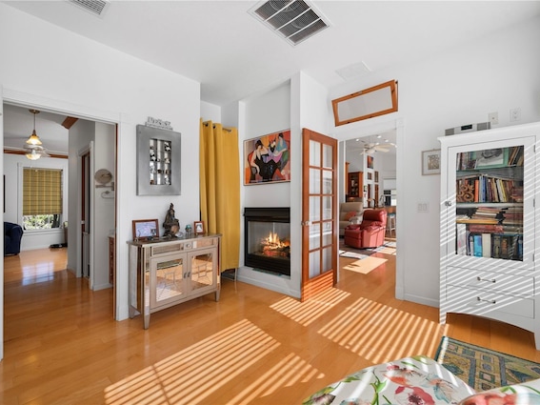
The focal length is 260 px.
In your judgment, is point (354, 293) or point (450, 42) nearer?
point (450, 42)

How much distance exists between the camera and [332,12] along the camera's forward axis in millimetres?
2230

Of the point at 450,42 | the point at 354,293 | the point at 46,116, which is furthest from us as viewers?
the point at 46,116

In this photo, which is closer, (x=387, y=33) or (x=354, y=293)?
(x=387, y=33)

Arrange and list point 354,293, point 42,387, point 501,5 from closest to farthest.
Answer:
point 42,387 → point 501,5 → point 354,293

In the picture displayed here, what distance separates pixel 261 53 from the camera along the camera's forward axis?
2.88 metres

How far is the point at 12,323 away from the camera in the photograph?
8.73ft

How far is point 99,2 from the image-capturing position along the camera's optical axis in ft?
7.05

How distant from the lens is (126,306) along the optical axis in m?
2.82

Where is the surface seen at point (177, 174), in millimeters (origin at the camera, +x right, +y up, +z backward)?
(-1140, 341, -3261)

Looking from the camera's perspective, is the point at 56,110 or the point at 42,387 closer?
the point at 42,387

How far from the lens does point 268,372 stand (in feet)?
6.15

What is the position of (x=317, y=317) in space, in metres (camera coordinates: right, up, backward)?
(0.51, -1.22, -2.73)

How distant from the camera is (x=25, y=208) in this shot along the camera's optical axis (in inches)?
275

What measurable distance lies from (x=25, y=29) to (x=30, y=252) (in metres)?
6.32

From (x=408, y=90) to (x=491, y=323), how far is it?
2656 millimetres

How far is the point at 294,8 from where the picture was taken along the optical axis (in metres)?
2.19

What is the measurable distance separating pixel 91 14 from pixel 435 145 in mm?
3565

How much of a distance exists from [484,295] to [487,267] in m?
0.26

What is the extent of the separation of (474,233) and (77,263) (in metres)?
5.48

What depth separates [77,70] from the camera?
255 cm

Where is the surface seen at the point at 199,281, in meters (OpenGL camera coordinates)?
(-0.81, -0.92, -3.04)

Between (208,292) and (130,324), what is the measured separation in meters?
0.82
